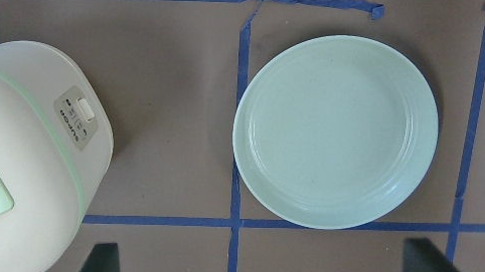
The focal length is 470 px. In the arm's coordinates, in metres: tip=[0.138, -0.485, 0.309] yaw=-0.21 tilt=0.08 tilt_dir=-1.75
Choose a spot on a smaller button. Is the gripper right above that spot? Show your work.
Smaller button: at (84, 110)
Where the gripper would land: (235, 87)
Offset right in the image ≈ -0.128 m
Offset up in the image ≈ -0.003 m
Image right, in the arm's axes = (cos(yaw), sin(yaw)) = (cos(-0.21), sin(-0.21)) = (0.978, -0.208)
Image up, in the arm's axes = (-sin(yaw), cos(yaw)) = (0.208, 0.978)
Move = offset right · image right + offset up · image up = -0.128 · (0.978, -0.208) + (-0.003) · (0.208, 0.978) = (-0.126, 0.024) m
New position = tip + move = (0.138, -0.485) + (-0.126, 0.024) = (0.012, -0.461) m
Distance to move = √((-0.126)² + 0.024²) = 0.128 m
Lined up (within 0.02 m)? 0.128 ≥ 0.02, so no
